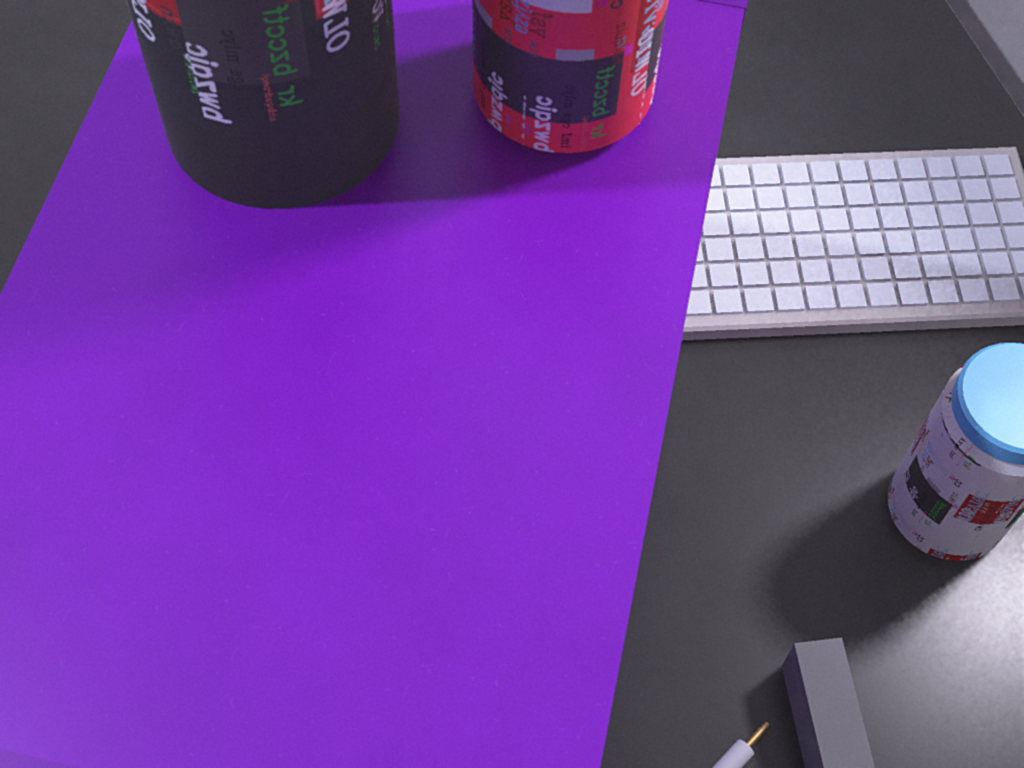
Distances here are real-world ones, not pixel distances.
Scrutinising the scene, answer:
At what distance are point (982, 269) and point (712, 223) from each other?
0.554 feet

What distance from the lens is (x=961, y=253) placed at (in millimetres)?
886

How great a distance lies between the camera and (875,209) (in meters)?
0.90

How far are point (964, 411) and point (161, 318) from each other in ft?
1.31

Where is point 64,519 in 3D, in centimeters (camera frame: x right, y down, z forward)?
(-14.3, 4.3, 45.4)

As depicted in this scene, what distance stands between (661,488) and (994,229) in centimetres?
27.8

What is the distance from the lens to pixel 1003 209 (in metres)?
0.90

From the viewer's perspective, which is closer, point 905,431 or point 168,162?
point 168,162

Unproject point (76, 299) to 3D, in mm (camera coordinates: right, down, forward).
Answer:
(-152, -29, 495)

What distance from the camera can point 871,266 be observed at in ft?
2.87

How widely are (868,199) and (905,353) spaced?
0.347 ft

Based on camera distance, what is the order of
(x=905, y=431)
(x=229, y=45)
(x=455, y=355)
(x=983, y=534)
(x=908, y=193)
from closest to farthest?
(x=229, y=45) → (x=455, y=355) → (x=983, y=534) → (x=905, y=431) → (x=908, y=193)

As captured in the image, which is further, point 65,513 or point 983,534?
point 983,534

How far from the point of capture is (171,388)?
47.8cm

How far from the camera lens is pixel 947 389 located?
720mm

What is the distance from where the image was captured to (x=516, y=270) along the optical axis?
0.51 metres

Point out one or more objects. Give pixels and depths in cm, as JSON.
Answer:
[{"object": "plug", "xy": [741, 750], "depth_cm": 73.2}]

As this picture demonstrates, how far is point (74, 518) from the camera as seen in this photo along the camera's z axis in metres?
0.45
